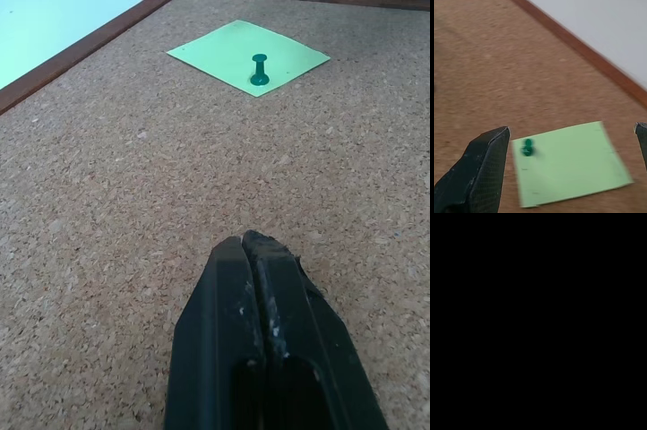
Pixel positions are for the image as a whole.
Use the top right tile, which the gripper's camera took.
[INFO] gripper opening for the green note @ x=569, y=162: 5.2 cm
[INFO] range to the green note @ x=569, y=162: 15.6 cm
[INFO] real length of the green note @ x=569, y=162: 7.3 cm
